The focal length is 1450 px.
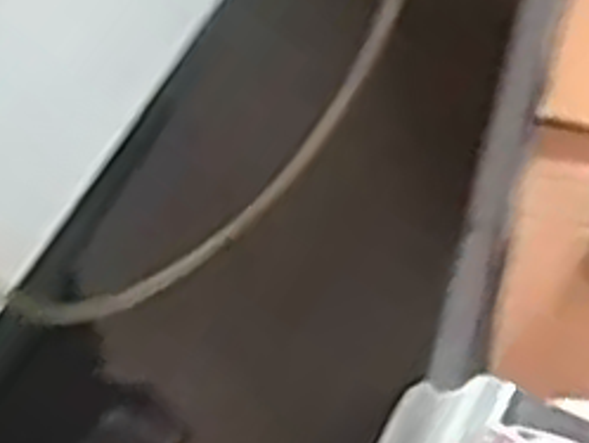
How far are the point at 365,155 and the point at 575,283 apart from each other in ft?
1.927

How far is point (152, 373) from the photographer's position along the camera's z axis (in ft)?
4.530

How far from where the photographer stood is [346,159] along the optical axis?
1.492 m

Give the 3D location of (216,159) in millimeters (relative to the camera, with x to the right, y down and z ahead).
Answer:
(-86, -69, 1647)

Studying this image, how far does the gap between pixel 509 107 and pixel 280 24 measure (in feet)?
2.570

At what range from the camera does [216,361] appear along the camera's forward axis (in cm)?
139.8

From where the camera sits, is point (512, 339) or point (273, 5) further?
point (273, 5)

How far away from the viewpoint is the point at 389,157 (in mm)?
1508

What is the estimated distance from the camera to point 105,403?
1373 millimetres

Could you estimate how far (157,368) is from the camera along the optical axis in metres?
1.379

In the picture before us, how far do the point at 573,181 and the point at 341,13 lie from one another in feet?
2.504

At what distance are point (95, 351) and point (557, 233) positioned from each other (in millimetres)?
552

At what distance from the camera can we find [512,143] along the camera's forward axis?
35.96 inches

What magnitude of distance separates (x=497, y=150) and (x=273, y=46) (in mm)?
795

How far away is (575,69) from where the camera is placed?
1.093 metres

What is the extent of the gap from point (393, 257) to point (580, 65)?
43.4cm

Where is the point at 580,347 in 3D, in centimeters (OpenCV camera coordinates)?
(18.5, 8.1, 92.6)

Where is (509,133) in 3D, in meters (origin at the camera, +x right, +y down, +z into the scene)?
(0.138, -0.057, 0.924)

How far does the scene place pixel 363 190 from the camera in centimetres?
148.7
